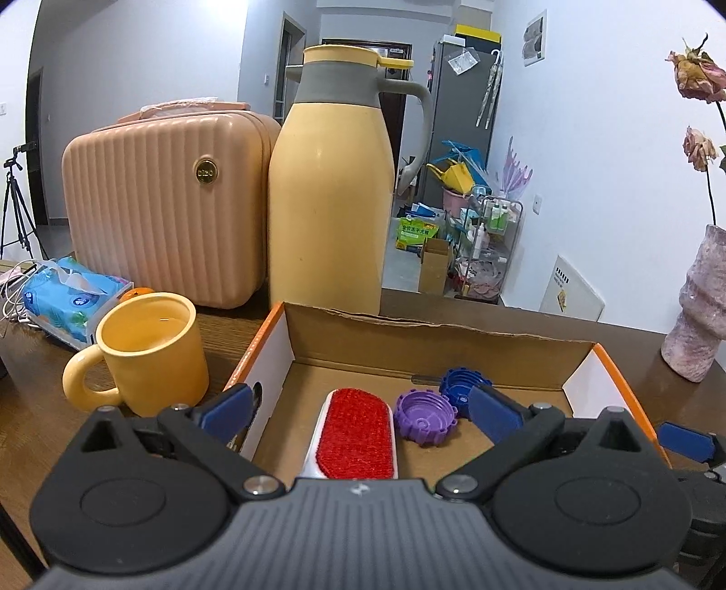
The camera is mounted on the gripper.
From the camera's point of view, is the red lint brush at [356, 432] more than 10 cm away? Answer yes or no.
yes

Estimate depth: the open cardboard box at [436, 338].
about 30.6 cm

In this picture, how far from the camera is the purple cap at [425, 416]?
about 26.6 cm

